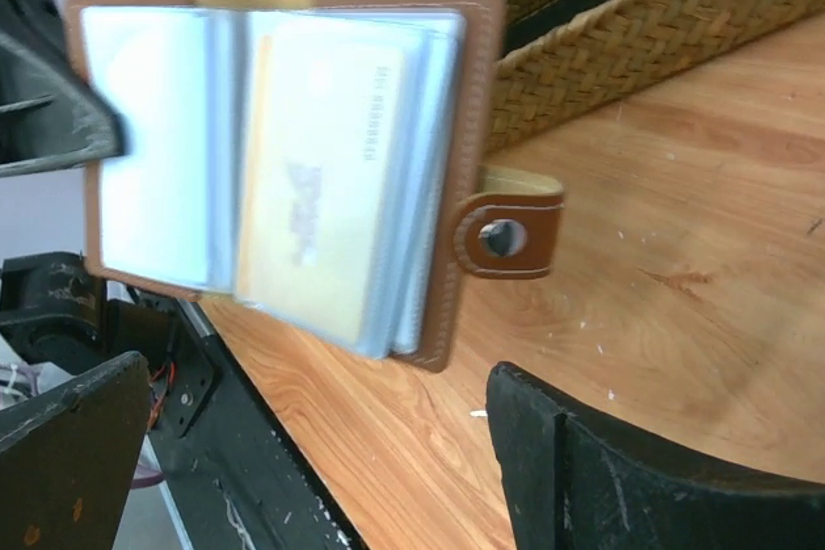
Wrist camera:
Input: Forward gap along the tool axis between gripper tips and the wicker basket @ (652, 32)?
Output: about 6.1 in
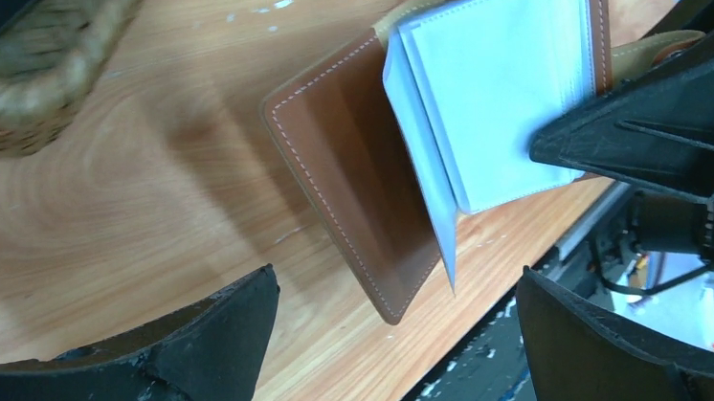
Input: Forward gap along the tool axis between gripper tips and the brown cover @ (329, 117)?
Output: about 1.1 in
